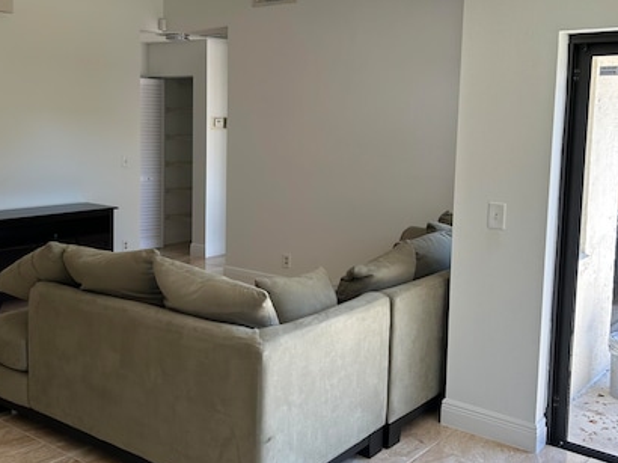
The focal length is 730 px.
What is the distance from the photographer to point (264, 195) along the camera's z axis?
21.9 feet

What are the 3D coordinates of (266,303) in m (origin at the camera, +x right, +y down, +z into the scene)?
(-0.17, 0.28, 2.86)

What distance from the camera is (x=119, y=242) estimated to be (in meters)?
7.03

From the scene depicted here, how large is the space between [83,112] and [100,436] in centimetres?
397

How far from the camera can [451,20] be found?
5.49m

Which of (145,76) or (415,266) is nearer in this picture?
(415,266)

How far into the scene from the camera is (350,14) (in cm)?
596

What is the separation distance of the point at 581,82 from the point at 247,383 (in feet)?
6.52

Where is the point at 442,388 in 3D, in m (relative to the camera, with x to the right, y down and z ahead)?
(0.70, 0.83, 3.97)

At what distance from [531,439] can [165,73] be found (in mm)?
6046

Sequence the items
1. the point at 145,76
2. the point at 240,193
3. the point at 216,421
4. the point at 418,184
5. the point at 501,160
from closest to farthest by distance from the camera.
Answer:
the point at 216,421, the point at 501,160, the point at 418,184, the point at 240,193, the point at 145,76

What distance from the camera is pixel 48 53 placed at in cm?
613

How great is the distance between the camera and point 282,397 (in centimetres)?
278

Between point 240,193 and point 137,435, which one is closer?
point 137,435

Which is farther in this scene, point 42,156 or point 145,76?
point 145,76

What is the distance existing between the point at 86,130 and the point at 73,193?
23.3 inches

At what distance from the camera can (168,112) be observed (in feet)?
28.3

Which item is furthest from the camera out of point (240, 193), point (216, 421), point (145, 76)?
point (145, 76)

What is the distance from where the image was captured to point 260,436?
2.70 metres

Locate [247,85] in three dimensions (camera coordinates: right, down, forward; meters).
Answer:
(-0.56, -1.34, 6.65)

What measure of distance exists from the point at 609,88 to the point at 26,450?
10.4 feet

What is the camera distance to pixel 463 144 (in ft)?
11.7

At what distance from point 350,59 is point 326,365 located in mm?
3588
